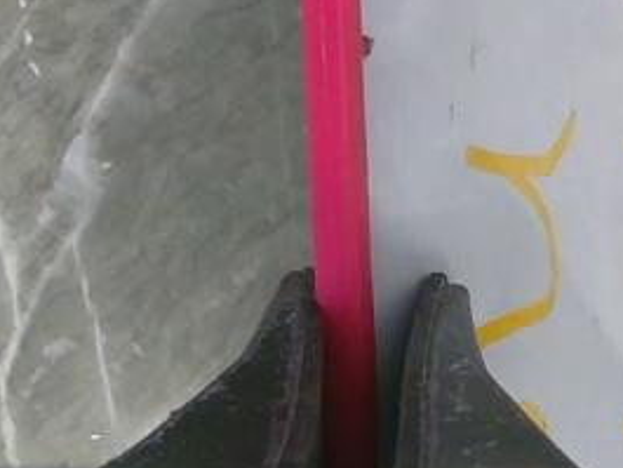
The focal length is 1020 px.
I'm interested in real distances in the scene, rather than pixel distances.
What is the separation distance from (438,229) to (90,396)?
0.20 metres

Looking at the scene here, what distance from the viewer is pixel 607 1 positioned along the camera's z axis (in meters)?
0.20

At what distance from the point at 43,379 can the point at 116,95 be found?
8.8 cm

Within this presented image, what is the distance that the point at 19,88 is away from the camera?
12.07 inches

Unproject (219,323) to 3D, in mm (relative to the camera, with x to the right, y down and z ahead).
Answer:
(-28, 28, 331)

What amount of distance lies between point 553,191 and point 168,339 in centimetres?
17.5

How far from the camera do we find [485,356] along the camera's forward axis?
0.529ft

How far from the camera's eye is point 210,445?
3.46 inches

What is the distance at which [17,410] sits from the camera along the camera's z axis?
0.32 metres

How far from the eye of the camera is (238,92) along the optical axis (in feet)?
1.06

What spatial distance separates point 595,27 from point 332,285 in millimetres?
104

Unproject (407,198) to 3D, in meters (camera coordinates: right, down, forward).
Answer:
(0.014, -0.005, 0.140)

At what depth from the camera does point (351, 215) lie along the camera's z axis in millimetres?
124

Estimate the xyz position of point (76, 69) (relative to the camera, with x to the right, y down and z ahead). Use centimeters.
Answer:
(-6.9, -4.9, 31.0)

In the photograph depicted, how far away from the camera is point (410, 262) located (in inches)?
5.53

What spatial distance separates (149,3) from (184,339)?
105 mm

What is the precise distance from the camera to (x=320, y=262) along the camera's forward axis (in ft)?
0.41

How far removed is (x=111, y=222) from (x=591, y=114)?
16.8cm
